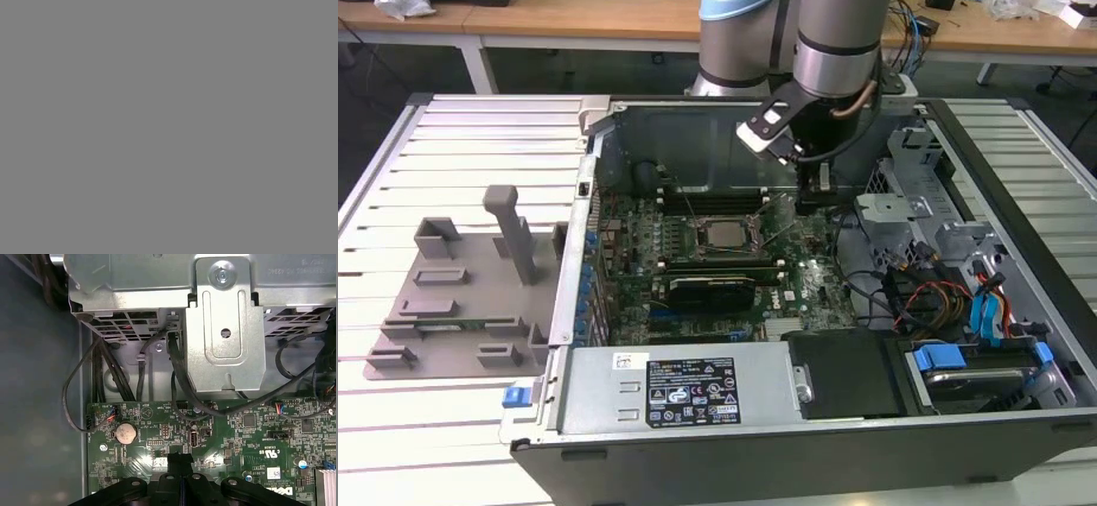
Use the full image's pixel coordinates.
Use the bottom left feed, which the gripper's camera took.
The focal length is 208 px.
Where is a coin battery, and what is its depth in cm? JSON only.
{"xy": [126, 433], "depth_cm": 20.2}
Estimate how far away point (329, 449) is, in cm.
20.7
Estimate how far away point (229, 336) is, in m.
0.13
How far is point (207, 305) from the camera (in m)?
0.13
